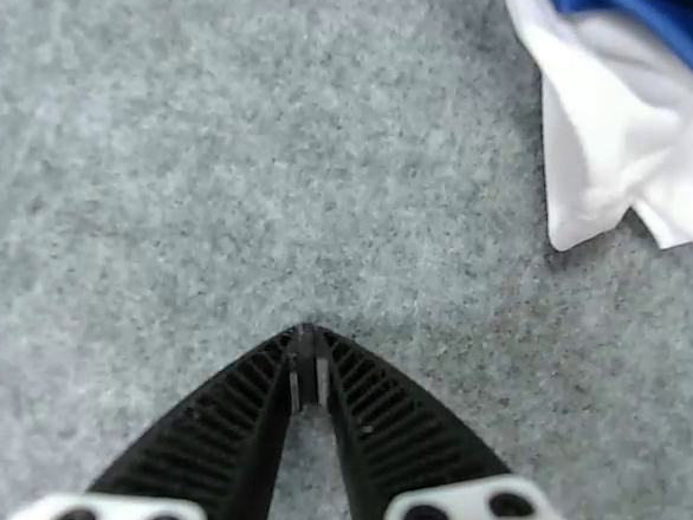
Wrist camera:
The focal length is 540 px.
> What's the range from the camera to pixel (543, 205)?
In camera coordinates, pixel (543, 205) has a depth of 129 mm.
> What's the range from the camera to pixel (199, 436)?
In camera coordinates, pixel (199, 436) has a depth of 89 mm.
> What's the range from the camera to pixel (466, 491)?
In camera coordinates, pixel (466, 491) has a depth of 74 mm.
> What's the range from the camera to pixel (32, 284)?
In camera coordinates, pixel (32, 284) has a depth of 119 mm.
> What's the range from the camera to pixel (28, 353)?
In camera coordinates, pixel (28, 353) has a depth of 119 mm.
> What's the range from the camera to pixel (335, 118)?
In camera coordinates, pixel (335, 118) has a depth of 124 mm.
